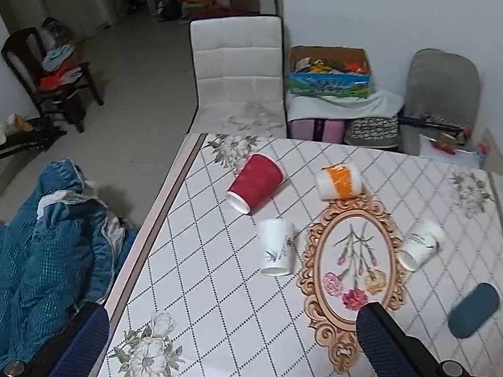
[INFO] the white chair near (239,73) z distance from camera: 123.3 centimetres
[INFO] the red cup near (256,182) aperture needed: 8.6 centimetres
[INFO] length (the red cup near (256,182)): 13.1 centimetres
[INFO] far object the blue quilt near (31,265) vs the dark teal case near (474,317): the blue quilt
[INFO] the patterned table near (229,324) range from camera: 50.4 centimetres
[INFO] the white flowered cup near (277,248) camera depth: 51.6 centimetres
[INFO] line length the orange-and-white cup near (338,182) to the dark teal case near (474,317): 37.9 centimetres
